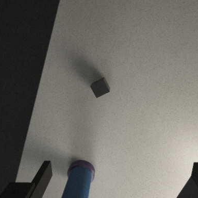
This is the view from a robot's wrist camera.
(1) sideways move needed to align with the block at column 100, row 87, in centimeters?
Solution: Left 3.4 cm.
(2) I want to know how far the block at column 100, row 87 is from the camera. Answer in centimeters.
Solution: 39.2 cm.
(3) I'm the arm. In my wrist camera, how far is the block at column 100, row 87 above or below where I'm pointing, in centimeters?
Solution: Up 0.2 cm.
